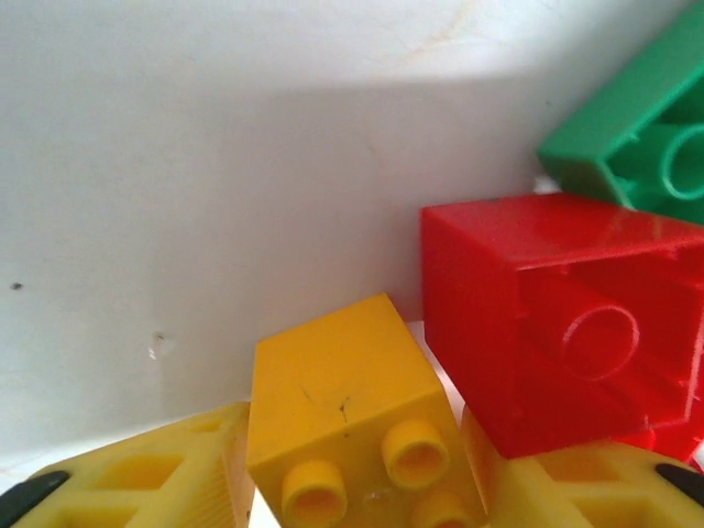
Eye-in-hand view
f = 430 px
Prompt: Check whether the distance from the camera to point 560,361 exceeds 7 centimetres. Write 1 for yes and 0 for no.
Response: 0

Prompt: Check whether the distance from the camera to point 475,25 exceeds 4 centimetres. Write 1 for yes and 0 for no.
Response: 1

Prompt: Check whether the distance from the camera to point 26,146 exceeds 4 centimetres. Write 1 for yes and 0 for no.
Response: 1

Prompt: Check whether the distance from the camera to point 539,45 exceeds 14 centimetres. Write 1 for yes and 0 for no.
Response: 0

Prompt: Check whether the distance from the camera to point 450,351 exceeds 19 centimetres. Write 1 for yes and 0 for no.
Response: 0

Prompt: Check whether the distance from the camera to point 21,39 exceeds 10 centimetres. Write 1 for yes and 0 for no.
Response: 0

